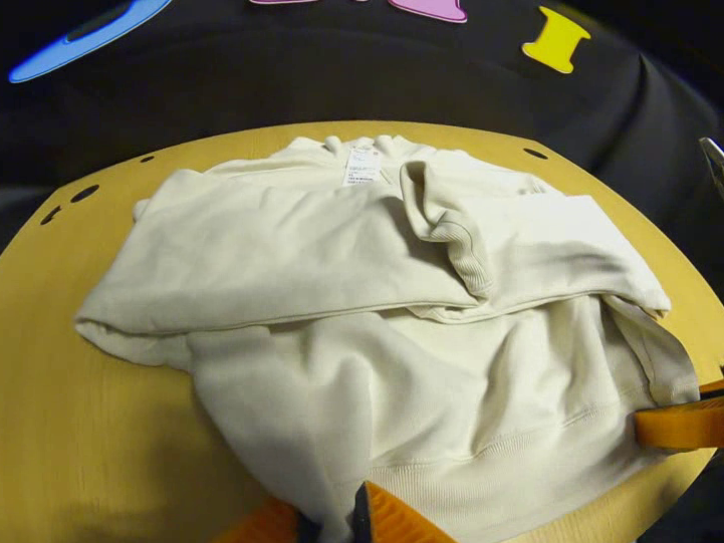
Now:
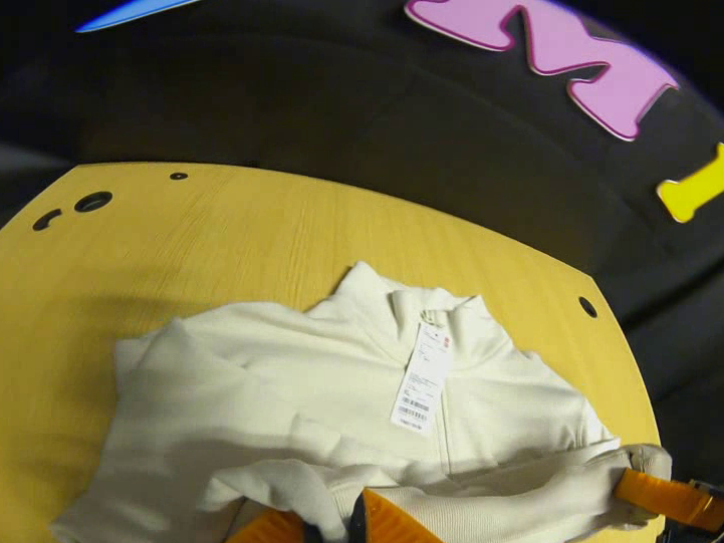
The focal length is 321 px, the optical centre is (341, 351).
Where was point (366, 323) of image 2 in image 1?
[308, 153]
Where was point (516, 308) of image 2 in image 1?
[437, 145]
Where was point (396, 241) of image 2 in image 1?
[322, 135]
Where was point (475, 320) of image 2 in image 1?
[398, 144]
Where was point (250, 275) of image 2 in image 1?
hidden
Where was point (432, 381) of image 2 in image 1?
[369, 167]
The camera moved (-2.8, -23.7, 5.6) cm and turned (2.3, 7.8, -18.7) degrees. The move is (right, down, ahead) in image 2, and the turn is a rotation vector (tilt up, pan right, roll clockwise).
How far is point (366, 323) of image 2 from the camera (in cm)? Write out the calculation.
In image 1: (308, 153)
Lens distortion: too large to triangulate
Estimated depth: about 27.6 cm
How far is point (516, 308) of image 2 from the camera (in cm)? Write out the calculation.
In image 1: (437, 145)
Lens distortion: too large to triangulate
Estimated depth: about 38.7 cm
